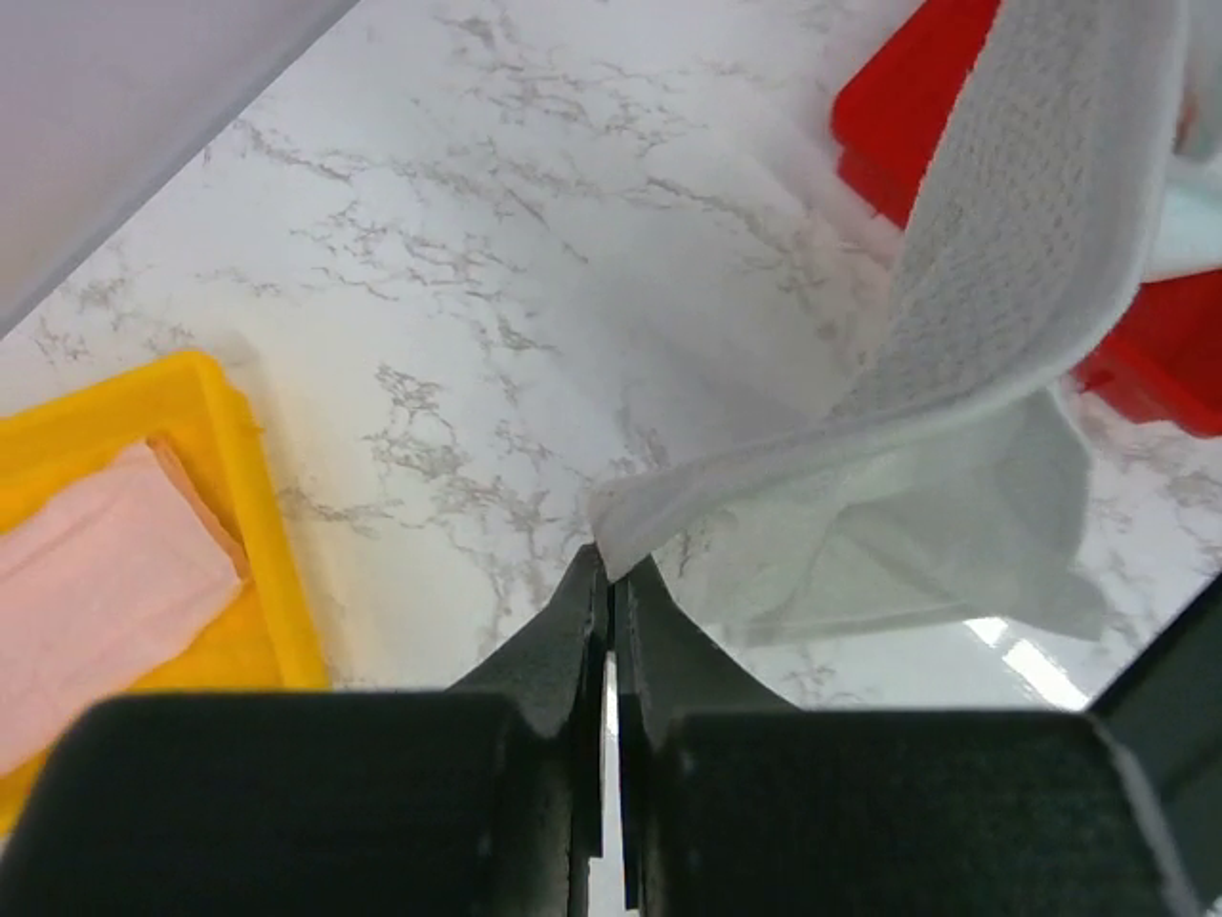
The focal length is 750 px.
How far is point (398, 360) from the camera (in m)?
0.52
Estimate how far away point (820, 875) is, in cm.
2.9
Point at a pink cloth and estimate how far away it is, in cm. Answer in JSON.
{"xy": [117, 572], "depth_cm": 49.3}
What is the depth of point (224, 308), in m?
0.53
